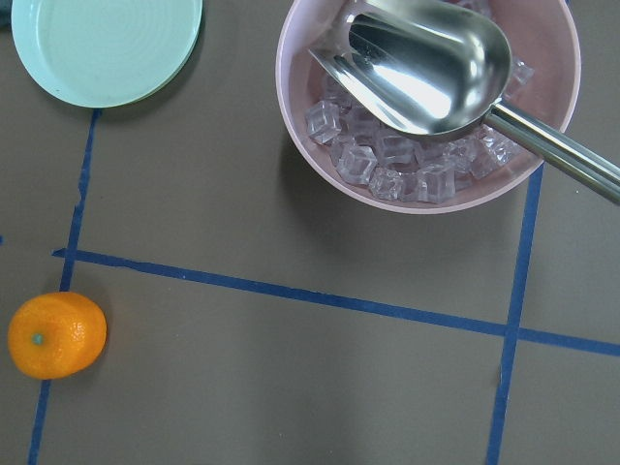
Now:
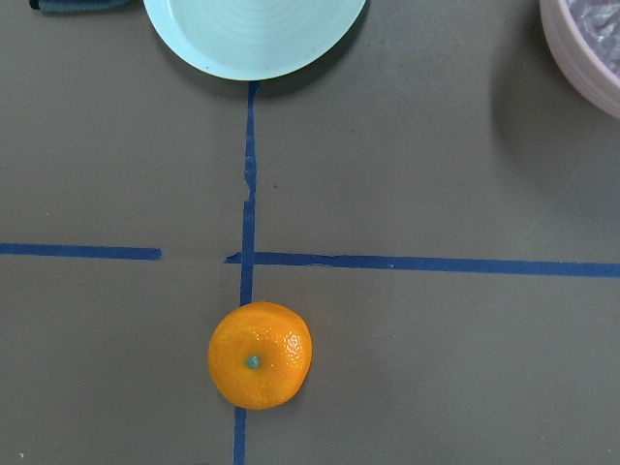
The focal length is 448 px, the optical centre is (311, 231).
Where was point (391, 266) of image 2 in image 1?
[184, 277]
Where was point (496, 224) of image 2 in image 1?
[271, 253]
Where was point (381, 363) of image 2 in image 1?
[163, 357]
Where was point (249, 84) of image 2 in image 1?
[93, 110]
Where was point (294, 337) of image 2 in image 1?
[76, 323]
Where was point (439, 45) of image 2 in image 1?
[248, 99]
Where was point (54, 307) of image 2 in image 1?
out of view
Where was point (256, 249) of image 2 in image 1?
[78, 247]
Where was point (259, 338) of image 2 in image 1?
[45, 320]
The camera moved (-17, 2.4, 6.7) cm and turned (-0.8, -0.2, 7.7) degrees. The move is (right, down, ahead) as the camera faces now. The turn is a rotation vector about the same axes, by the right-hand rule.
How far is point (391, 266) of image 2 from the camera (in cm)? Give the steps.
In image 1: (184, 277)
Lens distortion: small
Without the rotation = (184, 277) rotated by (0.8, 0.2, -7.7) degrees = (193, 287)
Parallax in x = 193 − 391 = -198 px
Pixels from centre = 193 − 311 = -118 px
Depth = (focal length × move right − pixels from centre × move ahead) ÷ parallax = (448 × (-17) − (-118) × 6.7) ÷ (-198) = (-7616 − (-790.6)) ÷ (-198) = -6825.4 ÷ (-198) = 34.5 cm
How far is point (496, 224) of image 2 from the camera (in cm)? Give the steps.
In image 1: (271, 253)
Lens distortion: small
Without the rotation = (271, 253) rotated by (0.8, 0.2, -7.7) degrees = (275, 252)
Parallax in x = 275 − 496 = -221 px
Pixels from centre = 275 − 311 = -36 px
Depth = (focal length × move right − pixels from centre × move ahead) ÷ parallax = (448 × (-17) − (-36) × 6.7) ÷ (-221) = (-7616 − (-241.2)) ÷ (-221) = -7374.8 ÷ (-221) = 33.4 cm
